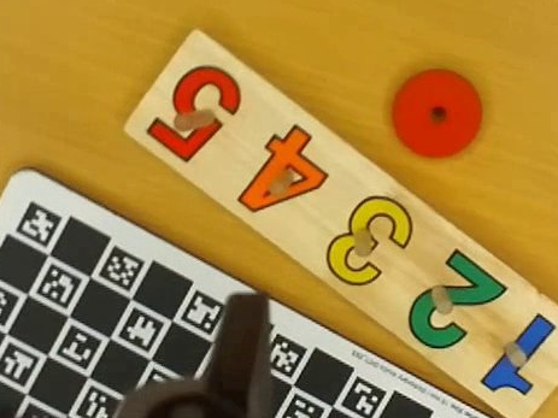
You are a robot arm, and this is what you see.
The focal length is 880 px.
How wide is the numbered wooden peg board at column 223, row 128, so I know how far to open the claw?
I'd estimate 5.2 cm.
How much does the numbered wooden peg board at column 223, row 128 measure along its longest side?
21.7 cm or so.
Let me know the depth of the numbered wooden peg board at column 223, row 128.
I'd say 37.4 cm.
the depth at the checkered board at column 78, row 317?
Estimated at 38.3 cm.
